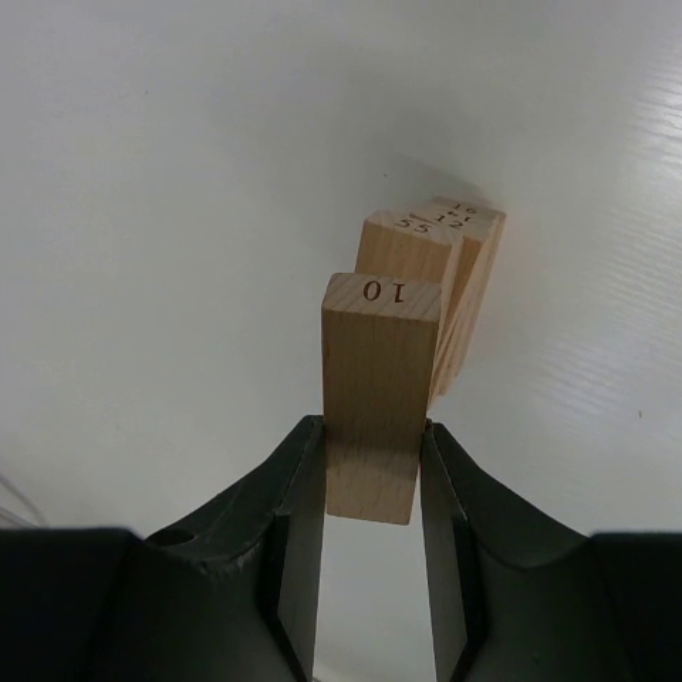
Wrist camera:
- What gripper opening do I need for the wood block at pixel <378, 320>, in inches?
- 0.9 in
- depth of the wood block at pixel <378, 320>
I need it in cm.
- 11.3 cm
